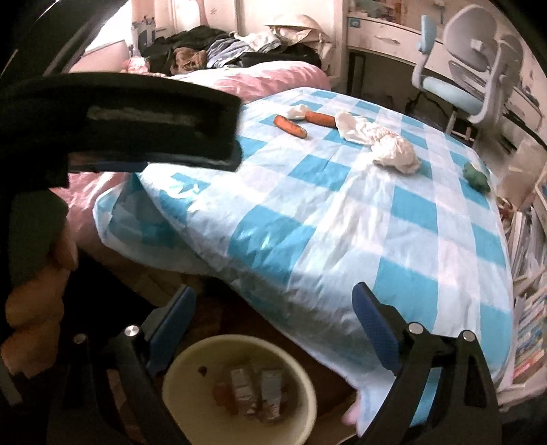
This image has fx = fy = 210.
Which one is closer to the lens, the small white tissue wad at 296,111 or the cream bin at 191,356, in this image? cream bin
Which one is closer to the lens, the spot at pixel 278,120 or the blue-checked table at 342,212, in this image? blue-checked table at 342,212
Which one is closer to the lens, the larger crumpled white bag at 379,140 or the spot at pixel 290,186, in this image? spot at pixel 290,186
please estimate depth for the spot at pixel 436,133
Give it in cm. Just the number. 33.1
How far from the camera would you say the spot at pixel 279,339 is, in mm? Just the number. 469
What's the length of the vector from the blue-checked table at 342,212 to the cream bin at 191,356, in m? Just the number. 0.286
